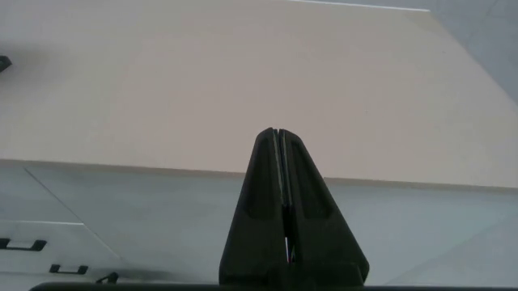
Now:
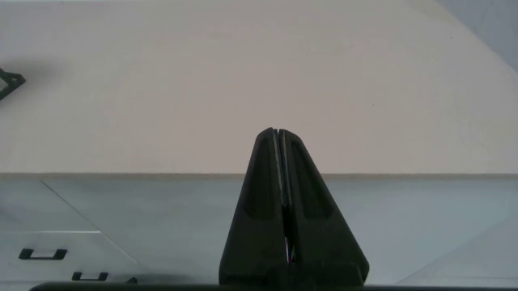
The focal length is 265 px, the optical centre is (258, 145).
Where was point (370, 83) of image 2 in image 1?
[367, 90]
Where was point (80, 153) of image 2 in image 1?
[69, 142]
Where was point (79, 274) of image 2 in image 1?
[57, 266]
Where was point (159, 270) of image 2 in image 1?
[142, 265]
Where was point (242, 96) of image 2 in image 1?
[240, 94]
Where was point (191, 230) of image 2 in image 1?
[179, 227]
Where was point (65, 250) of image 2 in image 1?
[45, 242]
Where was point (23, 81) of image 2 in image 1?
[9, 64]
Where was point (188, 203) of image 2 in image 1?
[178, 199]
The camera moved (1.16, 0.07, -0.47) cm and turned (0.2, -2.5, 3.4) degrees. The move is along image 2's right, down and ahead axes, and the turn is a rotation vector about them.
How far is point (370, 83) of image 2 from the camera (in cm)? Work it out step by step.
In image 1: (367, 90)
Lens distortion: small
With the camera's turn undone = (367, 90) rotated by (-0.2, 2.5, -3.4) degrees = (377, 83)
Shift in x = 377 − 370 = 7 px, too small to triangulate
Estimated depth ≈ 49.0 cm
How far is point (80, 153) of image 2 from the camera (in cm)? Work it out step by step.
In image 1: (69, 142)
Lens distortion: small
With the camera's turn undone = (69, 142) rotated by (-0.2, 2.5, -3.4) degrees = (86, 154)
Shift in x = 86 − 80 = 6 px, too small to triangulate
Estimated depth ≈ 37.6 cm
